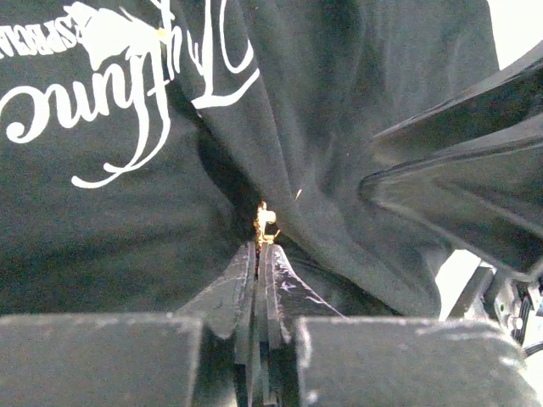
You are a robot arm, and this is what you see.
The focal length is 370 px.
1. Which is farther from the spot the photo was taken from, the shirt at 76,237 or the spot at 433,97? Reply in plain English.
The spot at 433,97 is deeper.
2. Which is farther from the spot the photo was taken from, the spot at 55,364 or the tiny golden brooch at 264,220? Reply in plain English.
The tiny golden brooch at 264,220 is deeper.
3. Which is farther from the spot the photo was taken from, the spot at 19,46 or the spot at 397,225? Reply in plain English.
The spot at 397,225 is deeper.
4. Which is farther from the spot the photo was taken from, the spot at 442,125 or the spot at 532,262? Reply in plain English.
The spot at 442,125 is deeper.
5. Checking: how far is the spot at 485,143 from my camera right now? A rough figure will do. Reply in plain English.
Depth: 15 cm.
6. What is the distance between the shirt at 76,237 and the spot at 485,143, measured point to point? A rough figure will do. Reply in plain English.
About 17 cm, straight-line.
